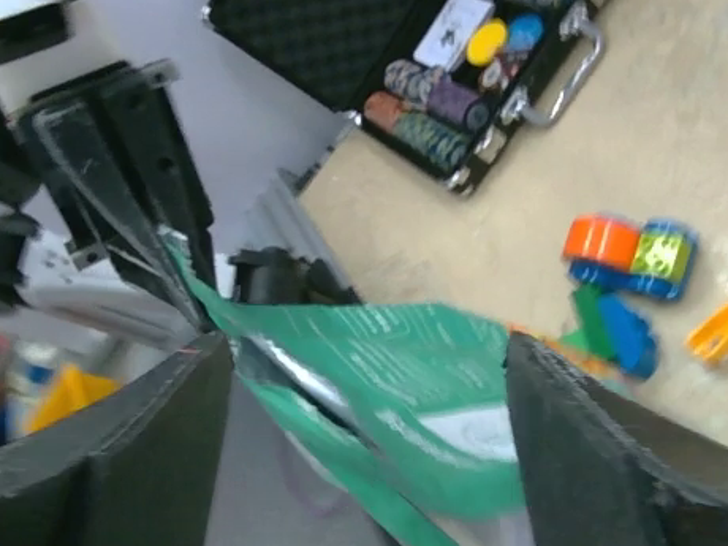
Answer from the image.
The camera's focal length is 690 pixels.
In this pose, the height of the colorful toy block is 5.2 cm.
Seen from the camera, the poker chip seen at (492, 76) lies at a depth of 71.3 cm.
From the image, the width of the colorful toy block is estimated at 5.0 cm.
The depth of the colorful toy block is 50.2 cm.
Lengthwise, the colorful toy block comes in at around 9.2 cm.
